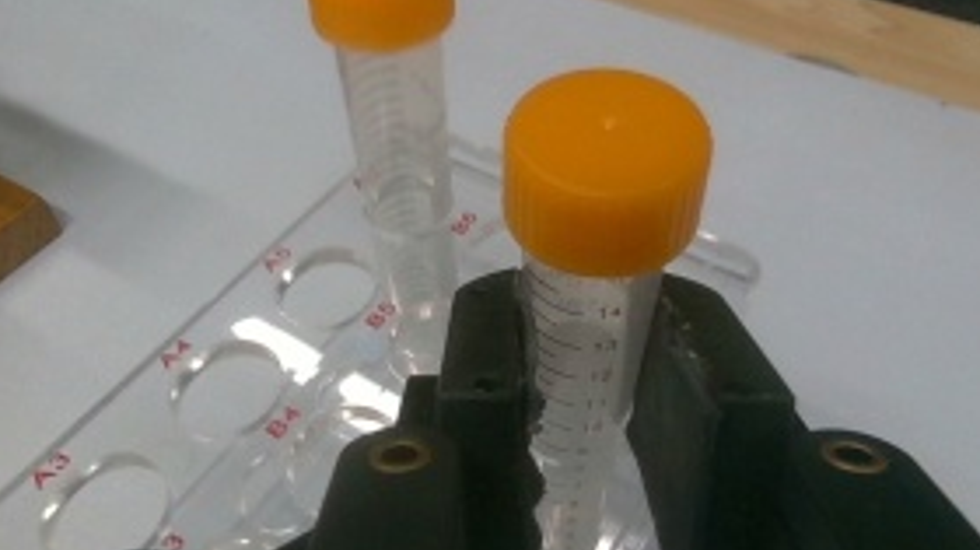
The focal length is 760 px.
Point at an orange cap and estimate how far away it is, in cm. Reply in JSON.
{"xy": [607, 141], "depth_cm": 6.1}
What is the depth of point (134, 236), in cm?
23.9
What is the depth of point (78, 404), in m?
0.20
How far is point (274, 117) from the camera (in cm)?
27.6
